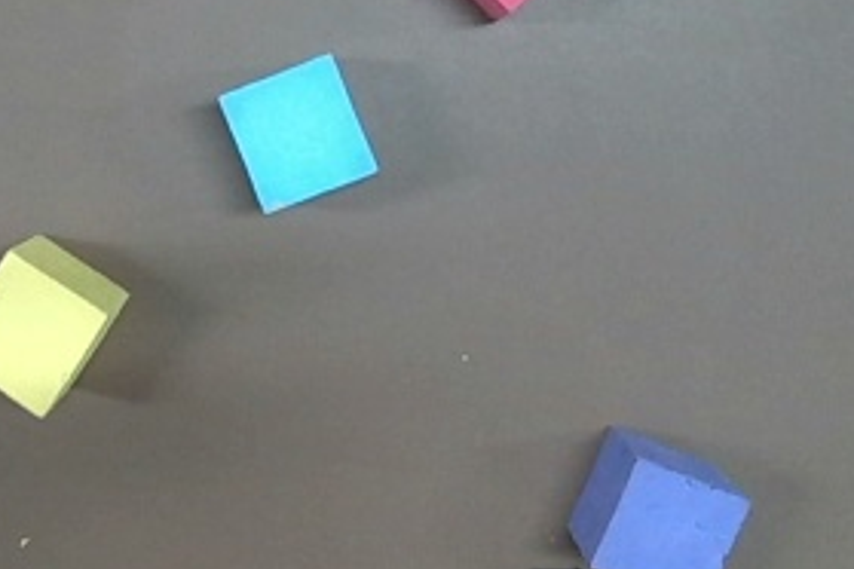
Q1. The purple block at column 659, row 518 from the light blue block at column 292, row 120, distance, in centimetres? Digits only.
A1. 25.8

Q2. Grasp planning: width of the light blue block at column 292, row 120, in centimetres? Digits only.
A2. 5.7

